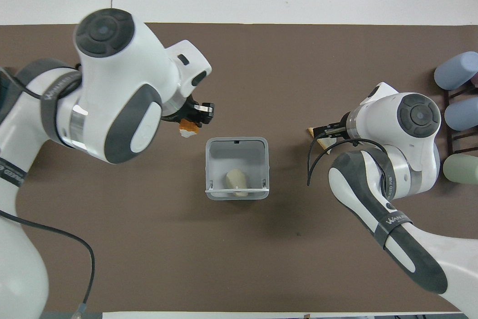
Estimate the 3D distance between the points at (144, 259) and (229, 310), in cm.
26.2
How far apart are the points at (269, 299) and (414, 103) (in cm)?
59.8
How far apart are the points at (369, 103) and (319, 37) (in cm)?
38.4
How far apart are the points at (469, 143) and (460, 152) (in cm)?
5.8
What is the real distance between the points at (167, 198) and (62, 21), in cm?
60.2
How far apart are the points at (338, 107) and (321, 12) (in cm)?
28.8
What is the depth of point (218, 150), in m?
0.853
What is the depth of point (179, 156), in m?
0.852
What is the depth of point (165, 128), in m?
0.871
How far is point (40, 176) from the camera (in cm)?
84.9
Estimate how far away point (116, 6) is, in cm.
90.9
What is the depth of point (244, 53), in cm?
88.8
